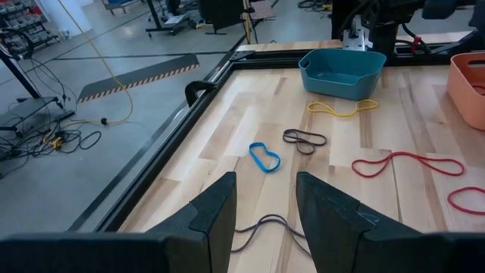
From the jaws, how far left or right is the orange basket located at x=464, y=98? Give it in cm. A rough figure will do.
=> 33 cm right.
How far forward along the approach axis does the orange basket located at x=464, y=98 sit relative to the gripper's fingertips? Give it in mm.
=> 279 mm.
